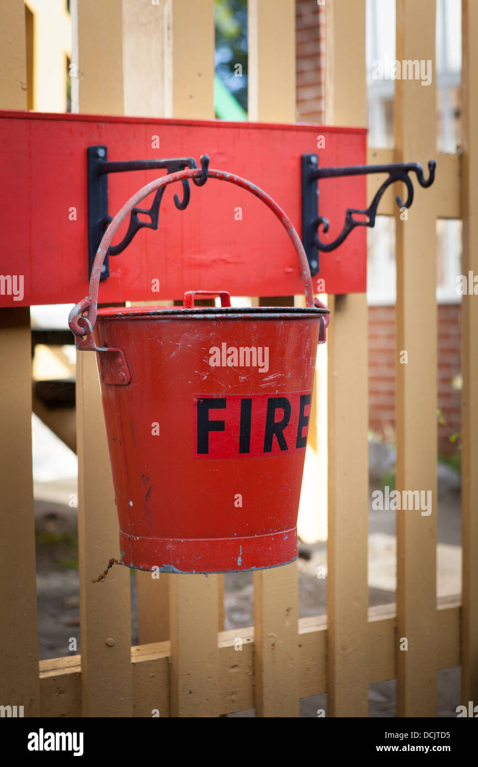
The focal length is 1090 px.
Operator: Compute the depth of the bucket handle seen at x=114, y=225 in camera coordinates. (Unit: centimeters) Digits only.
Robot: 127.5
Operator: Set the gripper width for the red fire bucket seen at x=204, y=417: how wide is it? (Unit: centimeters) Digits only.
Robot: 24.2
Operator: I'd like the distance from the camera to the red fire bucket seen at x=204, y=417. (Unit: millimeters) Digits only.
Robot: 1275
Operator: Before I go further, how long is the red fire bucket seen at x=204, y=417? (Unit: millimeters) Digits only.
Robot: 476
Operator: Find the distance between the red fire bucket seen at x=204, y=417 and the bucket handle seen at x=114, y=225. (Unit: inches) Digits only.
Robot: 9.8
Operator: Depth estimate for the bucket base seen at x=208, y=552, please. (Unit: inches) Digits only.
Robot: 51.2
